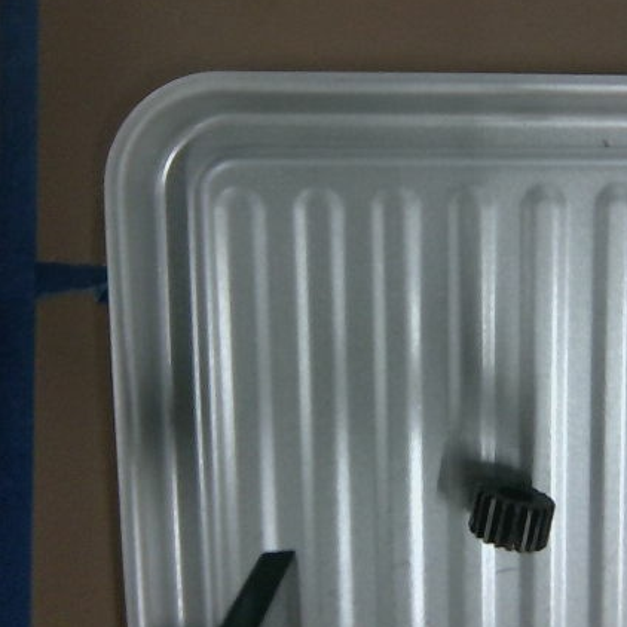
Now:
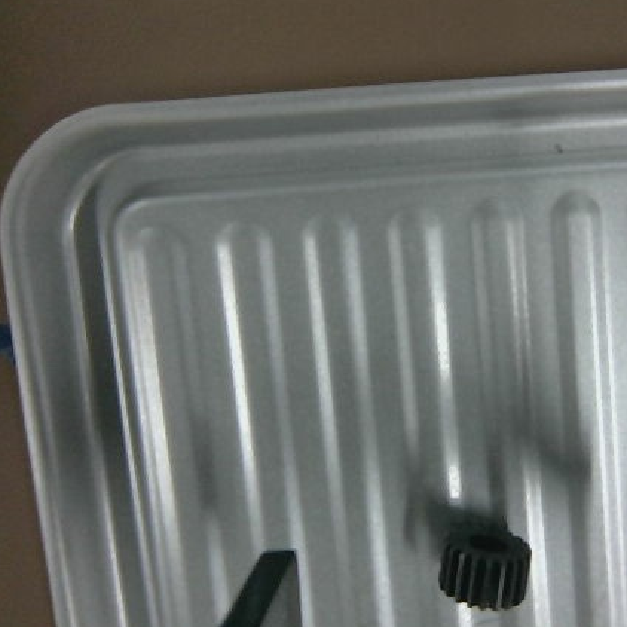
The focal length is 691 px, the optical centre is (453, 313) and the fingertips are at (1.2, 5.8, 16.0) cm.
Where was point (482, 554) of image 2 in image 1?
[511, 501]
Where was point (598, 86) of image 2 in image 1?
out of view
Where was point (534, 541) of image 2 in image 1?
[556, 498]
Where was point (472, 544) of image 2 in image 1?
[501, 493]
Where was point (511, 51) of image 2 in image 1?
[568, 51]
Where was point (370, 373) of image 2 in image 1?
[421, 334]
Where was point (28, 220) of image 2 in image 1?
[128, 172]
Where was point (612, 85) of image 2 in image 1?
out of view
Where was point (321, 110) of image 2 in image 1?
[398, 91]
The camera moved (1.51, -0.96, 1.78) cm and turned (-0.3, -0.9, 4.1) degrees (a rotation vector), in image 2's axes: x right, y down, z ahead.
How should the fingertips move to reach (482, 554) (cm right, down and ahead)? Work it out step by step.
Same point in image 1: (511, 501)
Lens distortion: small
Corrected for the turn = (511, 501) rotated by (0.3, 0.9, -4.1) degrees = (535, 492)
Disparity in y = 492 - 554 = -62 px
Pixels from centre = 492 - 313 = 179 px
Depth = (focal length * move down - pixels from centre * move ahead) / disparity = (691 * (-0.96) - 179 * 1.78) / (-62) = (-663.36 - 318.62) / (-62) = -981.98 / (-62) = 15.8 cm
Right of the camera = (x - centre x) * depth / focal length = (482 - 453) * 15.8 / 691 = 0.7 cm
Down from the camera = (y - centre y) * depth / focal length = (554 - 313) * 15.8 / 691 = 5.5 cm
Offset = (right, down, depth) - fingertips = (0.7, 5.5, 15.8) - (1.2, 5.8, 16.0) = (-0.5, -0.3, -0.2) cm
Is that point where the fingertips would close? yes
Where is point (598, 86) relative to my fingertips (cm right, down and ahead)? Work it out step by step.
Same point in image 1: out of view, so can't triangulate
Estimated depth ≈ 16.1 cm
Right of the camera = (x - centre x) * depth / focal length = (598 - 453) * 16.1 / 691 = 3.4 cm
Down from the camera = (y - centre y) * depth / focal length = (86 - 313) * 16.1 / 691 = -5.3 cm
Offset = (right, down, depth) - fingertips = (3.4, -5.3, 16.1) - (1.2, 5.8, 16.0) = (2.2, -11.1, 0.1) cm
Is that point where the fingertips would close? no
